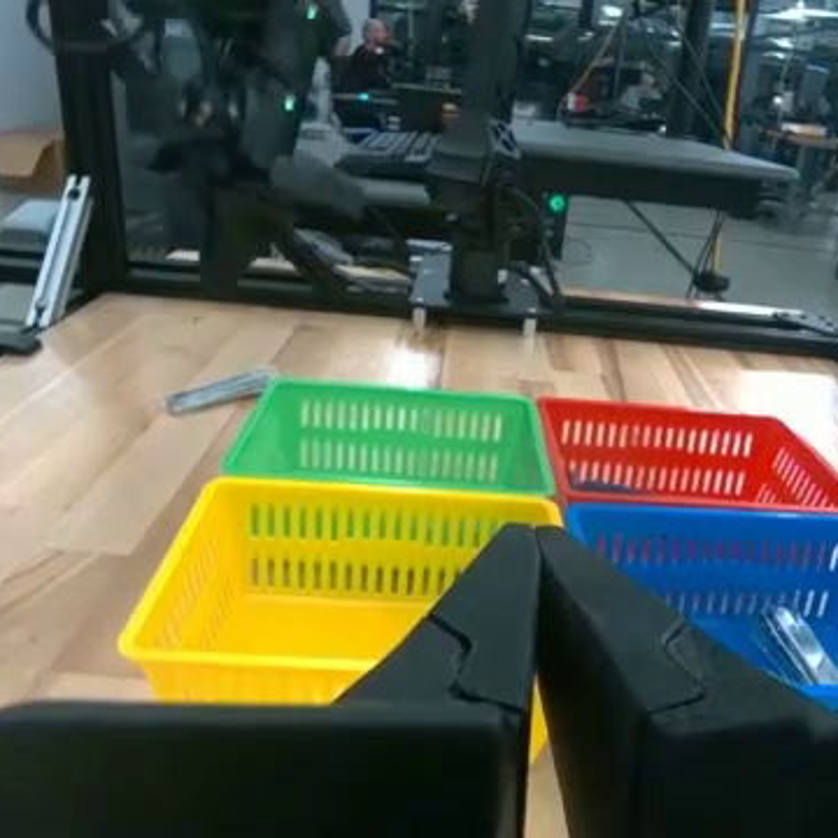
I'm trying to figure out which is closer to the gripper's fingertips, the yellow tray at (310, 566) or the green tray at (331, 431). Which is it? The yellow tray
For the blue tray at (729, 562) to end up at the green tray at (331, 431), does it shift right or left? Left
Vertically in the frame, which direction is the green tray at (331, 431) from the blue tray at (729, 562): down or up? Up
